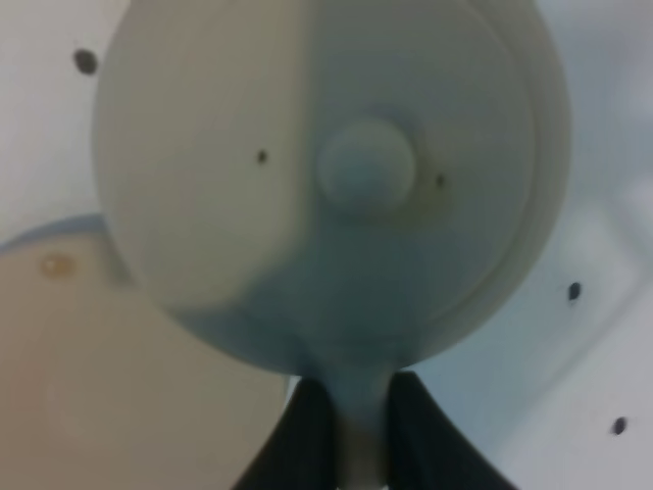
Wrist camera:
What's the z-distance of point (609,154) from the camera? (Unit: millimetres) No need to be exact. Answer in JSON.
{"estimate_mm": 230}
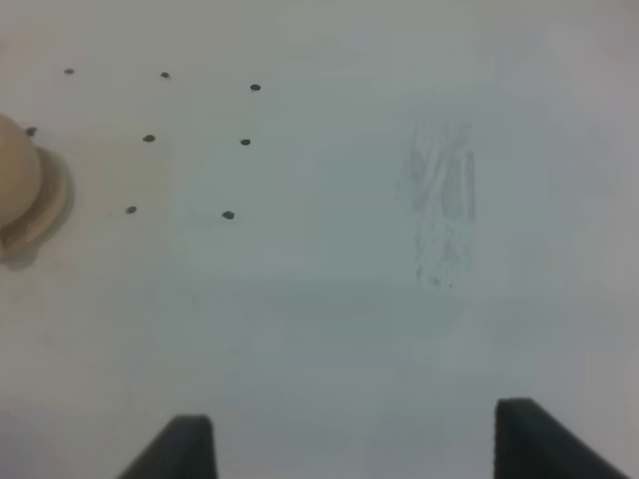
What's the z-distance of point (268,416) from the camera? (Unit: millimetres) No need to be exact. Answer in JSON.
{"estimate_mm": 397}
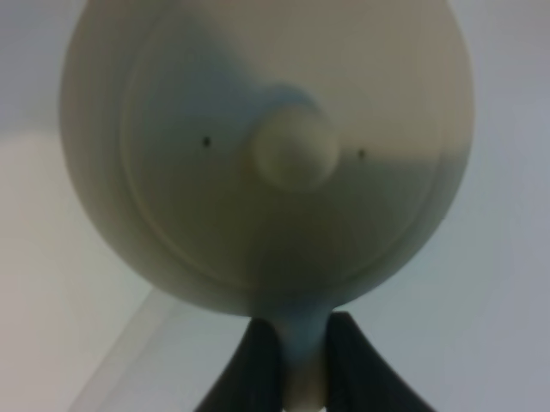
What's the z-distance of point (147,368) from the camera? (Unit: millimetres) No need to be exact. Answer in JSON.
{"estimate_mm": 379}
